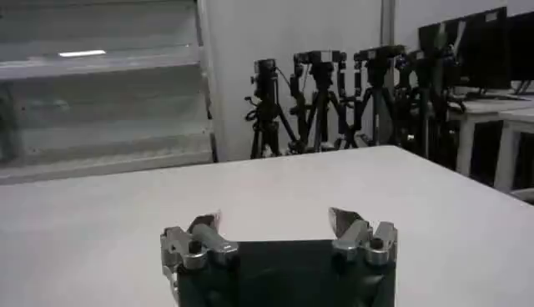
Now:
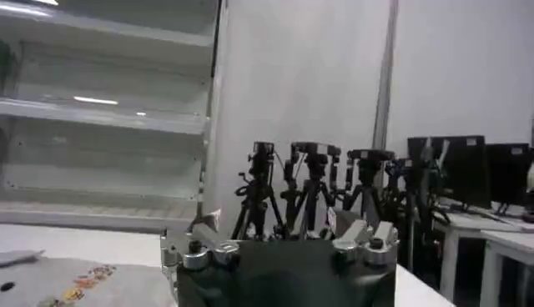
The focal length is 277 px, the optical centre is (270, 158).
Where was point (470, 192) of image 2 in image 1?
[487, 76]
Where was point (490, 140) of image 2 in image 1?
[513, 12]
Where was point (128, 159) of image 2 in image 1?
[132, 105]
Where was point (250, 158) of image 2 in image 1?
[253, 80]
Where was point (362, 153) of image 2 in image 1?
[369, 54]
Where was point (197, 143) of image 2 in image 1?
[196, 74]
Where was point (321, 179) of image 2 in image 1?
[329, 89]
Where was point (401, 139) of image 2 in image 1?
[411, 30]
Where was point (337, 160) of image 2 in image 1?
[344, 66]
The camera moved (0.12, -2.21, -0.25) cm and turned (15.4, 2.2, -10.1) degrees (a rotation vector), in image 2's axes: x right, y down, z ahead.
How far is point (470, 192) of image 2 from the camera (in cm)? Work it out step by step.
Match in image 1: (487, 76)
Lens distortion: small
Without the rotation = (487, 76) rotated by (-15.4, -2.2, 10.1) degrees = (470, 189)
Parallax in y = 189 - 192 = -3 px, too small to triangulate
Depth by eye: about 137.3 cm
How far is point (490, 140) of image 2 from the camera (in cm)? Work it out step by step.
Match in image 1: (513, 12)
Lens distortion: small
Without the rotation = (513, 12) rotated by (-15.4, -2.2, 10.1) degrees = (491, 137)
Parallax in y = 137 - 140 = -3 px, too small to triangulate
Depth by eye: about 198.4 cm
